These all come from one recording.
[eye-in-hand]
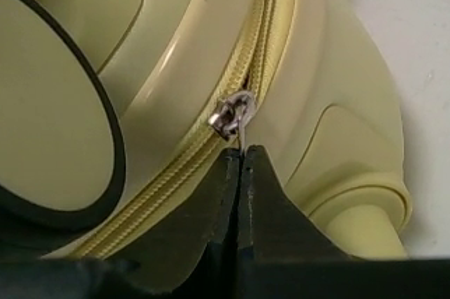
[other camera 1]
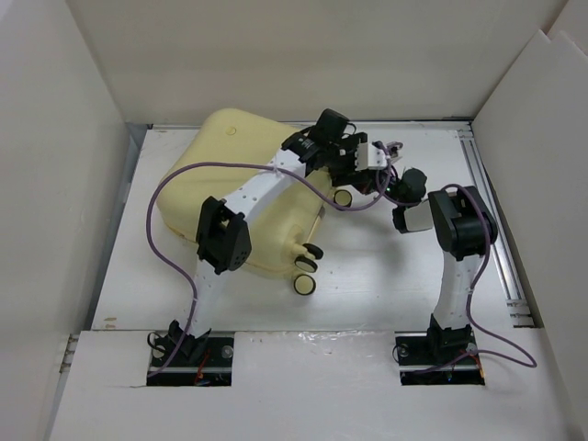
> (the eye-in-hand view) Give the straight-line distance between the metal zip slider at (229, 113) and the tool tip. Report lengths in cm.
1.3 cm
